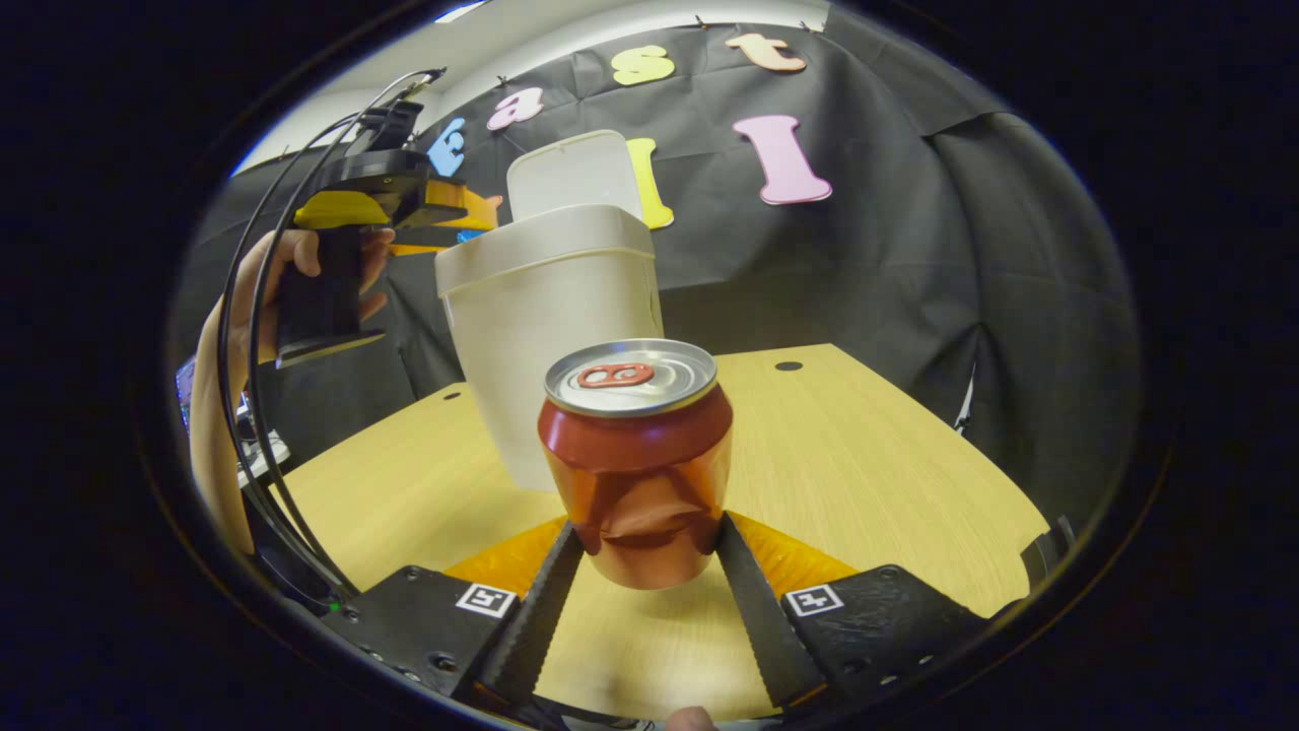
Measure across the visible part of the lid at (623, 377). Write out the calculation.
Physical span ~ 5.2 cm
Opposite edges: (545, 383), (716, 372)
Apparent span = sqrt((716 - 545)**2 + (383 - 372)**2) = 171 px
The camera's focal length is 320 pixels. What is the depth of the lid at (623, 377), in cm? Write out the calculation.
Depth = focal length * physical span / apparent span = 320 * 5.2 / 171 = 9.7 cm
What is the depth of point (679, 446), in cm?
8.4
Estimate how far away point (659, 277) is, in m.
0.701
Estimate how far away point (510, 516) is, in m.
0.281
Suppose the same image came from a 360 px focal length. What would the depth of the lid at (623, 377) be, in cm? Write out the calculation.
Depth = focal length * physical span / apparent span = 360 * 5.2 / 171 = 10.9 cm
